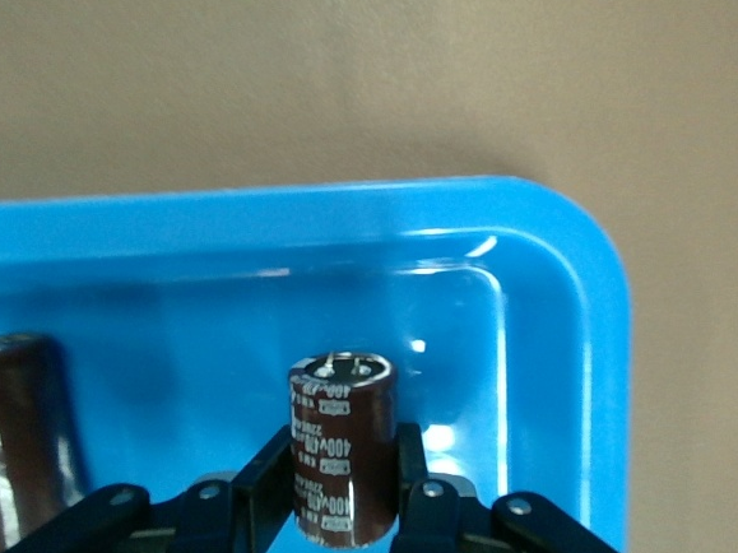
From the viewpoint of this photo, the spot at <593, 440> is 4.9 in away.
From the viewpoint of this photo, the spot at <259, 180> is 5.9 in away.
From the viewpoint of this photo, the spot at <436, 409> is 6.2 in away.
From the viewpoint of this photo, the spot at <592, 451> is 4.9 in away.
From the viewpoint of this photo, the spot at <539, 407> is 5.5 in away.
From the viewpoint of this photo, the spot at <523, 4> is 5.7 in away.
